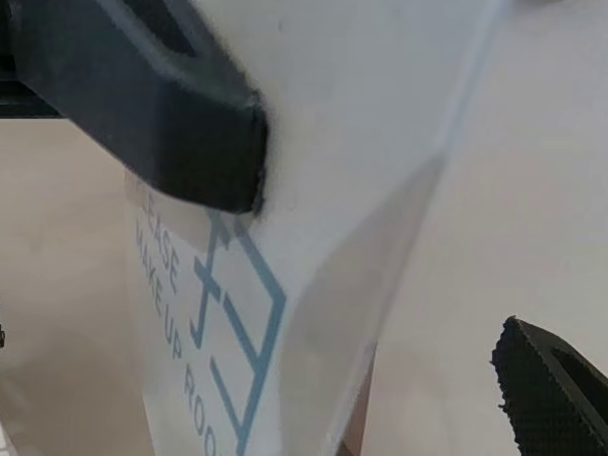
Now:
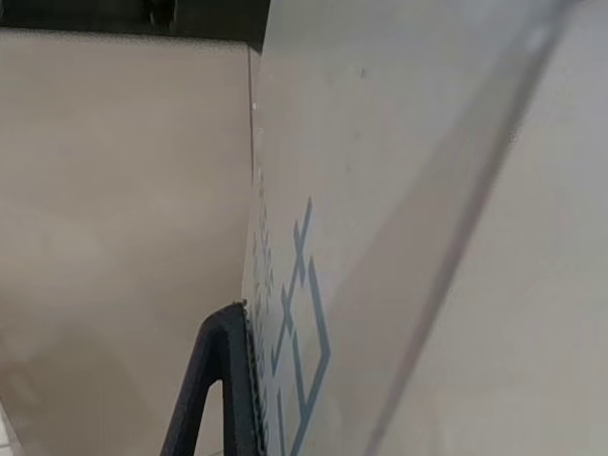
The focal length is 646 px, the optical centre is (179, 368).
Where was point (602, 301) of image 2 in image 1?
[589, 306]
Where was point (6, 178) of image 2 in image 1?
out of view
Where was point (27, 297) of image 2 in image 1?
[17, 303]
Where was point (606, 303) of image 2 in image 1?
[593, 308]
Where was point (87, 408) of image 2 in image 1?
[80, 412]
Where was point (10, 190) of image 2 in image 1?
out of view
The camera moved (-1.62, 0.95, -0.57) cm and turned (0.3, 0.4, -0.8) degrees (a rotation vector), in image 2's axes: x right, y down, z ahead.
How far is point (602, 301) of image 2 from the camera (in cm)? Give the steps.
In image 1: (589, 306)
Lens distortion: too large to triangulate
Estimated depth ≈ 40.3 cm
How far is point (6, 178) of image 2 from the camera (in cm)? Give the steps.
In image 1: out of view, so can't triangulate
Estimated depth ≈ 67.5 cm
